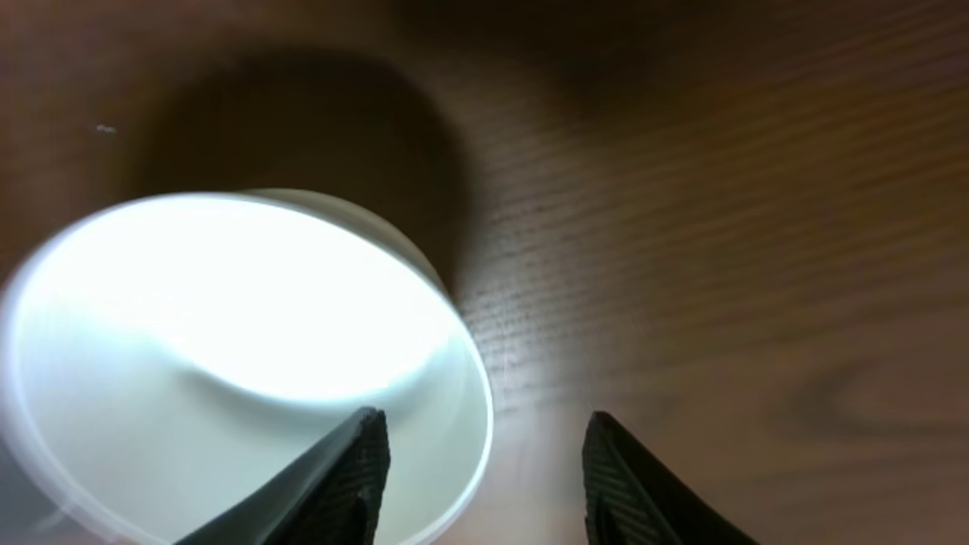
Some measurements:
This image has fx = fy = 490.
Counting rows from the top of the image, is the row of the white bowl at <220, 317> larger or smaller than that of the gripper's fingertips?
The row number is smaller for the white bowl at <220, 317>.
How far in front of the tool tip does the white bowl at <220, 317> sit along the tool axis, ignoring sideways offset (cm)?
Estimated 6.2 centimeters.
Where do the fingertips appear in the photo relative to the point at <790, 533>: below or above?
In the photo, the fingertips are above the point at <790, 533>.
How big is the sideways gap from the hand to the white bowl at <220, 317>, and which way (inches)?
3.2 inches to the left, roughly.
